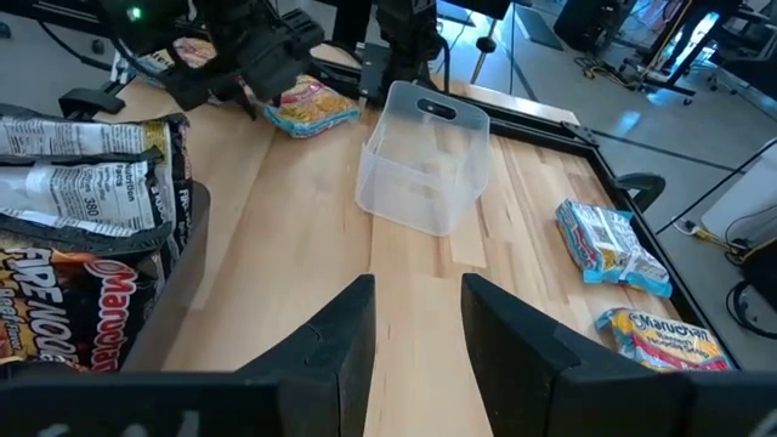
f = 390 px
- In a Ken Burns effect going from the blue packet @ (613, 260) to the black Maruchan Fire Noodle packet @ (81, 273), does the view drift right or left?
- left
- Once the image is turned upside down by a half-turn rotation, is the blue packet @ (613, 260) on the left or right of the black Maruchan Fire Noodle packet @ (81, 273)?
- left
